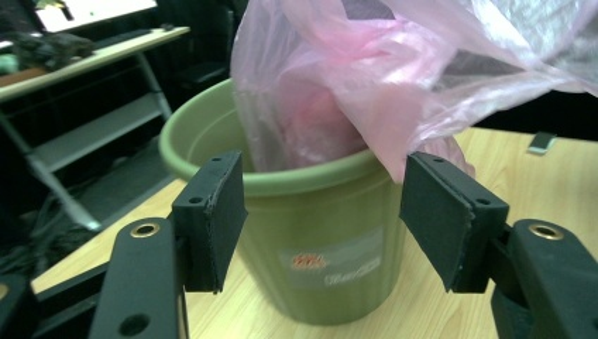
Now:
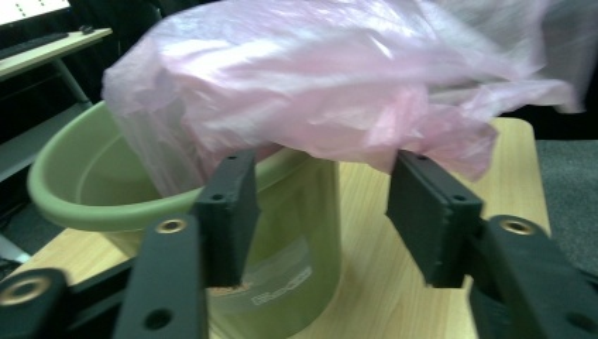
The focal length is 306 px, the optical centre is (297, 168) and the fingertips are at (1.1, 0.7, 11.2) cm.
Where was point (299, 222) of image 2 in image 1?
[382, 211]
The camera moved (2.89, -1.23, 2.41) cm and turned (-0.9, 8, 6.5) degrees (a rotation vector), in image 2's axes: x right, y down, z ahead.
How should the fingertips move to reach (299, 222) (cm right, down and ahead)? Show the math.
Match in image 1: (382, 211)
Lens distortion: small
Without the rotation = (382, 211) rotated by (0.9, -8, -6.5) degrees = (341, 198)
Parallax in x = 341 - 299 = 42 px
Pixels from centre = 341 - 297 = 44 px
Depth = (focal length × move right - pixels from centre × move ahead) / parallax = (306 × 2.89 - 44 × 2.41) / 42 = (884.34 - 106.04) / 42 = 778.3 / 42 = 18.5 cm
Right of the camera = (x - centre x) × depth / focal length = (299 - 297) × 18.5 / 306 = 0.1 cm
Down from the camera = (y - centre y) × depth / focal length = (222 - 168) × 18.5 / 306 = 3.3 cm
From the fingertips = (right, down, depth) - fingertips = (0.1, 3.3, 18.5) - (1.1, 0.7, 11.2) = (-1.0, 2.6, 7.3) cm
Between the fingers? no
